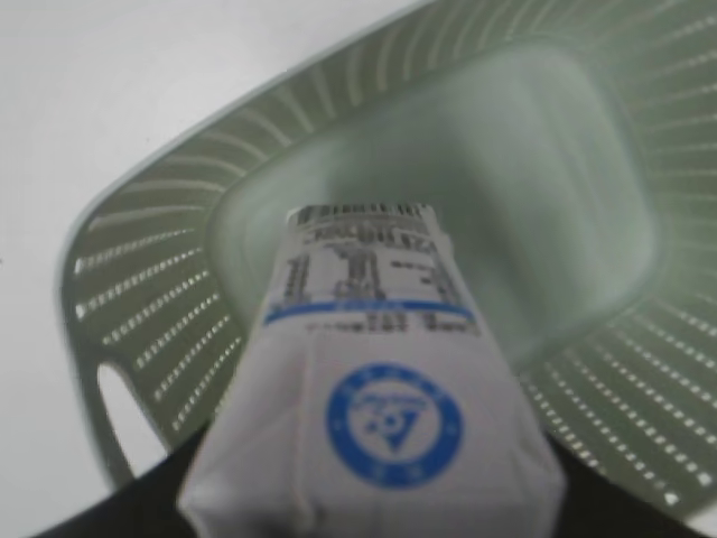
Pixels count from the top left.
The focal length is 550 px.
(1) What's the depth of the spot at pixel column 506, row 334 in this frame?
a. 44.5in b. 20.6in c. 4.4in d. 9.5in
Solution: d.
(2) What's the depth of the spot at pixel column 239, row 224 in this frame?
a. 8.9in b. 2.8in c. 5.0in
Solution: a.
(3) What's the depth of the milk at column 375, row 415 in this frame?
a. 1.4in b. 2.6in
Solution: b.
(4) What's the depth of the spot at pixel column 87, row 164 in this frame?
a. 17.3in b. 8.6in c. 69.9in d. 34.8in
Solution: b.
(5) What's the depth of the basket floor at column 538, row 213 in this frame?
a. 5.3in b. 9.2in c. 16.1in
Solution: b.
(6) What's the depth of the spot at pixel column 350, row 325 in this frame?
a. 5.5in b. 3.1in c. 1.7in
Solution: b.
